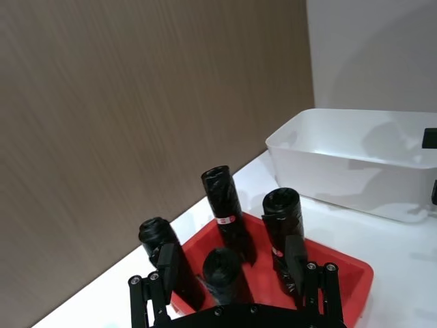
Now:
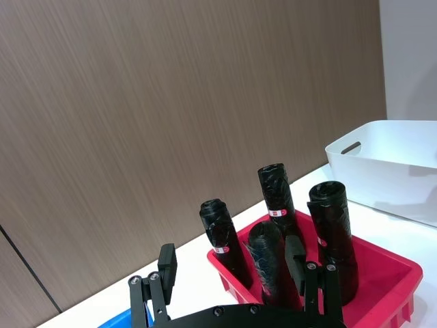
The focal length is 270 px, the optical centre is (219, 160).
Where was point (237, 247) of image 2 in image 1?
[186, 266]
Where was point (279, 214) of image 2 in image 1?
[228, 221]
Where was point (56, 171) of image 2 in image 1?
out of view
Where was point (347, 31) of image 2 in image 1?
[278, 16]
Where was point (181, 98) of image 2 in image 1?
[102, 92]
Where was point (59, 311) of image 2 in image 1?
out of view
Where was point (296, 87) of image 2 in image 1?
[231, 75]
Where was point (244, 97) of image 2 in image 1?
[177, 88]
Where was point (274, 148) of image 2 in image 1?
[212, 142]
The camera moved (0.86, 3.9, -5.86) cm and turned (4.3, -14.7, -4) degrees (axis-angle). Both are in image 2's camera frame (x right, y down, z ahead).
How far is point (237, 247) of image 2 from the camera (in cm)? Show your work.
Match in image 1: (186, 266)
Lens distortion: small
With the camera's turn undone = (186, 266) rotated by (-4.3, 14.7, 4) degrees = (247, 290)
Shift in y = 290 - 247 = 43 px
Pixels from centre = 290 - 160 = 130 px
Depth = (focal length * move down - pixels from centre * move ahead) / shift = (270 * 3.9 - 130 * (-5.86)) / 43 = (1053 - (-761.8)) / 43 = 1814.8 / 43 = 42.2 cm
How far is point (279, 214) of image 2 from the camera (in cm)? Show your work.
Match in image 1: (228, 221)
Lens distortion: small
With the camera's turn undone = (228, 221) rotated by (-4.3, 14.7, 4) degrees = (295, 249)
Shift in y = 249 - 214 = 35 px
Pixels from centre = 249 - 160 = 89 px
Depth = (focal length * move down - pixels from centre * move ahead) / shift = (270 * 3.9 - 89 * (-5.86)) / 35 = (1053 - (-521.54)) / 35 = 1574.54 / 35 = 45.0 cm
